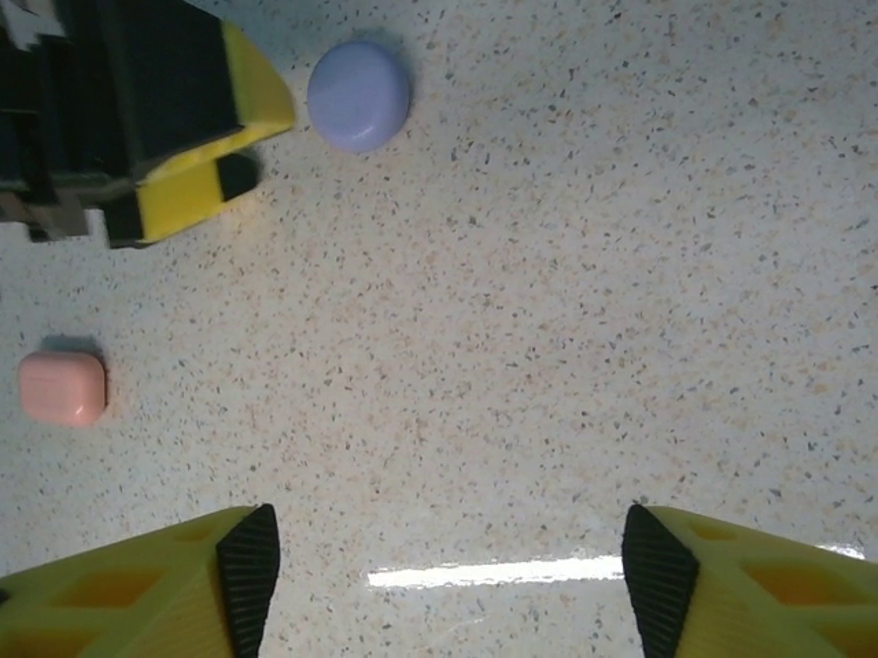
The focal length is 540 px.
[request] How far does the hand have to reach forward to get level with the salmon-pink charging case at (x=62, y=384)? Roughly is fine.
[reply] 20 cm
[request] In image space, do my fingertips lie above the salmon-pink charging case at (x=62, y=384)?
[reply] no
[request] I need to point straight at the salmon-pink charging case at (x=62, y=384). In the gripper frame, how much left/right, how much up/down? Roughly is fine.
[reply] left by 23 cm, then down by 9 cm
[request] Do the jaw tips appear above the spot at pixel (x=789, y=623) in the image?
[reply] yes
